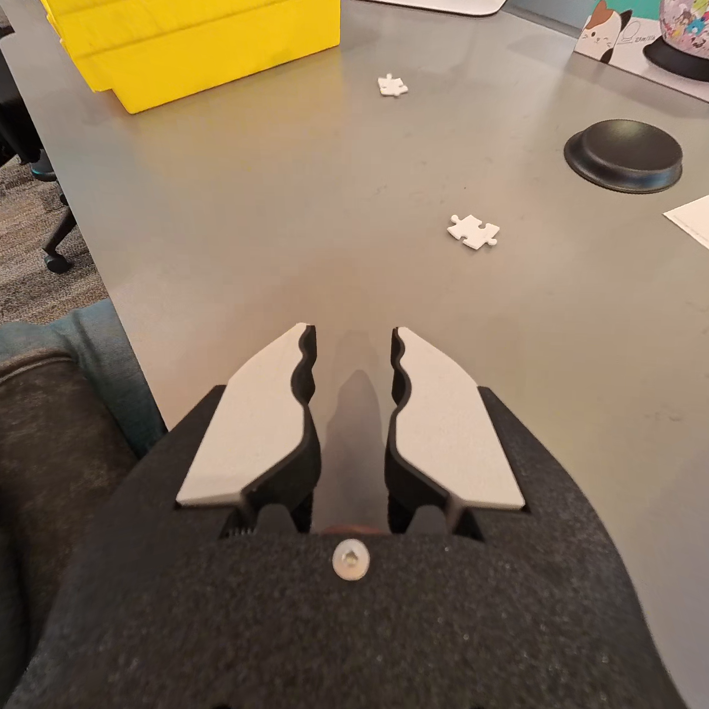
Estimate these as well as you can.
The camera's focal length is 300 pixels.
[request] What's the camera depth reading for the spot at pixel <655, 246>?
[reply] Estimated at 0.215 m.
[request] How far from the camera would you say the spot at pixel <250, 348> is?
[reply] 0.190 m, roughly.
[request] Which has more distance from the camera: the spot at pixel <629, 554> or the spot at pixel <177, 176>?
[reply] The spot at pixel <177, 176> is farther.
